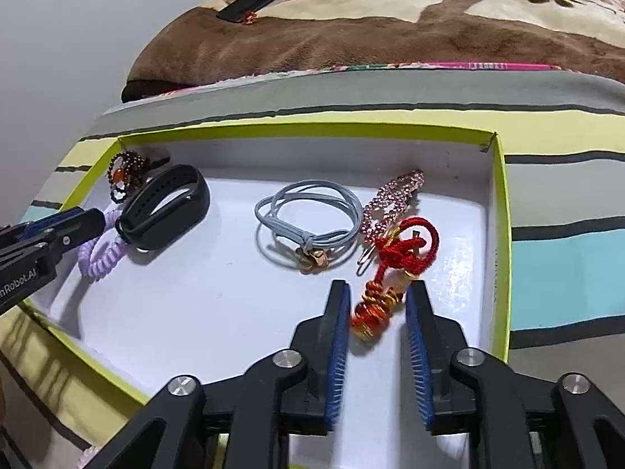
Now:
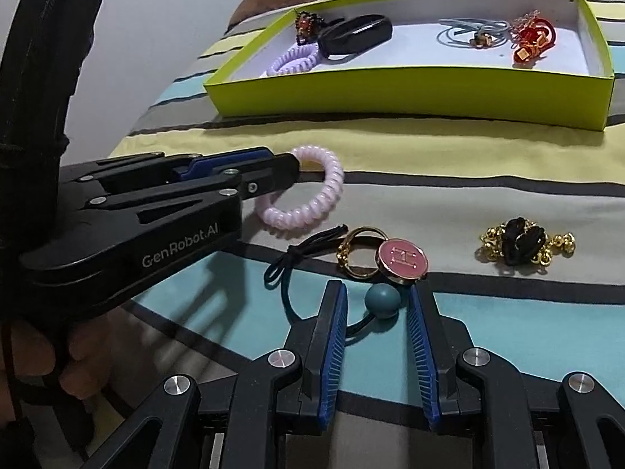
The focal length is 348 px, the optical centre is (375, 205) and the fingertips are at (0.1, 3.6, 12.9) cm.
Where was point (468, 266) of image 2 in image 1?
out of view
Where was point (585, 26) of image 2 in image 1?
[494, 205]
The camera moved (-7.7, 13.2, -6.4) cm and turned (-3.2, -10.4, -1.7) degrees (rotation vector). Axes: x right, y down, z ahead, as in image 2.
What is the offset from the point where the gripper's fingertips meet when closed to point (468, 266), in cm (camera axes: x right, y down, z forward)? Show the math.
Match in image 1: out of view, so can't triangulate
Depth by eye ≈ 12.9 cm
Right of the camera ≈ 3.6 cm
Down from the camera ≈ 2.4 cm
Offset = (right, down, depth) − fingertips = (3.6, 2.4, 12.9) − (0.1, 3.6, 12.9) = (3.5, -1.2, 0.0) cm
If I closed now, would that point be between the fingertips? maybe
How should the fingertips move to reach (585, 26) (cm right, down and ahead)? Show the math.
Match in image 1: (494, 205)
Lens distortion: too large to triangulate
Depth by eye ≈ 19.4 cm
Right of the camera ≈ 15.3 cm
Down from the camera ≈ -13.0 cm
Offset = (right, down, depth) − fingertips = (15.3, -13.0, 19.4) − (0.1, 3.6, 12.9) = (15.2, -16.6, 6.5) cm
If I closed now, would that point be between the fingertips? no
